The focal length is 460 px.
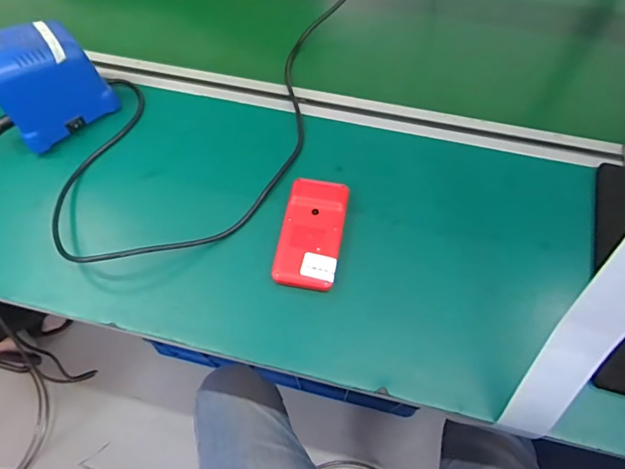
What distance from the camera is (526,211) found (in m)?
0.503

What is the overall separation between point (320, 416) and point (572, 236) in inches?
30.80

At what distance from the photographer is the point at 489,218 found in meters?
0.508

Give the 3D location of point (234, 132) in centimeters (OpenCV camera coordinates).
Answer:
(-9.5, -12.4, 56.2)

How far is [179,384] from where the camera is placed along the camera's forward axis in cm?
111.7

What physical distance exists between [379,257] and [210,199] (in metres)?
0.200

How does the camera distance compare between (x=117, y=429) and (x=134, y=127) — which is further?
(x=117, y=429)

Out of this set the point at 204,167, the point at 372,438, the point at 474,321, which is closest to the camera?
the point at 474,321

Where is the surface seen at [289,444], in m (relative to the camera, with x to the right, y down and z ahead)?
(-0.031, 0.286, 0.631)

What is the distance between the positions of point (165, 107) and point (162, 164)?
0.272 ft

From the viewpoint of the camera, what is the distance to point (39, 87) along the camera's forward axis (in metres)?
0.490

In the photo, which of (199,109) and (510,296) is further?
(199,109)

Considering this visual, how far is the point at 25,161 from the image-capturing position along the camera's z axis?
54.9 cm

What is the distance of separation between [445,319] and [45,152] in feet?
1.636

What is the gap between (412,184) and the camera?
1.713 ft

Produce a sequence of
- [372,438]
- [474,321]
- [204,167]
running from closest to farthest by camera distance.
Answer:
[474,321] < [204,167] < [372,438]

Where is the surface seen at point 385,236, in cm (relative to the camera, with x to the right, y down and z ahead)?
(7.9, 0.2, 50.1)

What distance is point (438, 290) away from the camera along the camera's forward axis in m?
0.490

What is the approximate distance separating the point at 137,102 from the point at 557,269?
52.5cm

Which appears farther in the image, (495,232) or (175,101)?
(175,101)

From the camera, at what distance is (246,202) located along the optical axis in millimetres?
520

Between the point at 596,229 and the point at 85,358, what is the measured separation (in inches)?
43.39

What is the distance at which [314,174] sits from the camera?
0.531 metres
